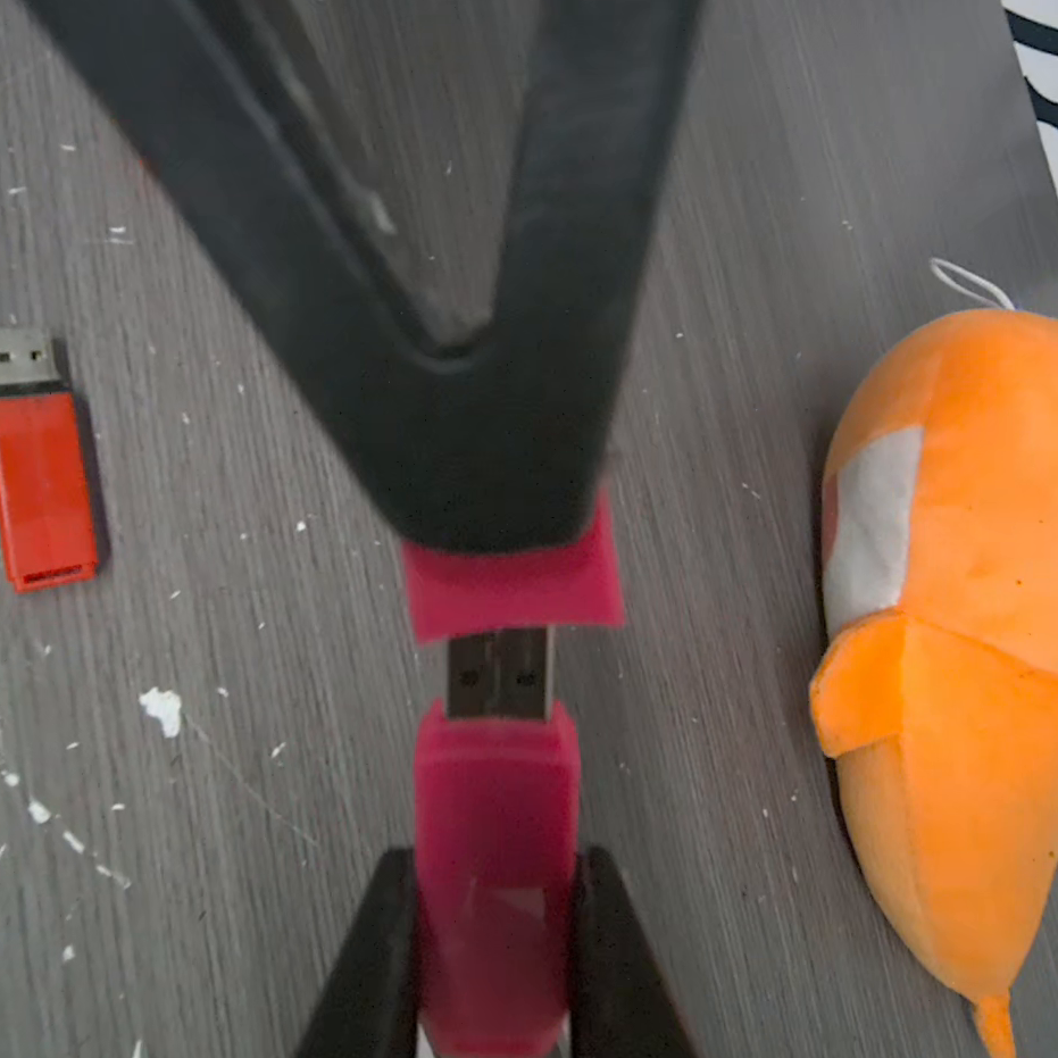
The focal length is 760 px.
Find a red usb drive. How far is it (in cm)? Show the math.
Location: (31, 421)
Edge pixels: (16, 328), (55, 584)
Apparent size = sqrt((55 - 16)^2 + (584 - 328)^2) = 259 px
Actual size: about 5.4 cm
Distance from the camera = focal length * actual size / apparent size = 760 * 5.4 / 259 = 15.8 cm
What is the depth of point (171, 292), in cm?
19.1
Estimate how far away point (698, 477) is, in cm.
26.3
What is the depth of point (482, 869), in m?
0.084
